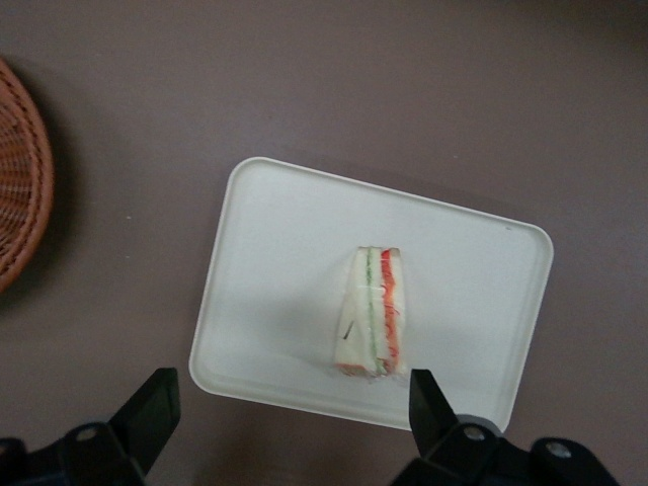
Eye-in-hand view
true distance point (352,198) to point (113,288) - 280 mm
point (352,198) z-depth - 439 mm
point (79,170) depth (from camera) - 415 mm
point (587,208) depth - 464 mm
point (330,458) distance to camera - 459 mm
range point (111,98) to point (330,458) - 469 mm
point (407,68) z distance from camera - 437 mm
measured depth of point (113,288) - 426 mm
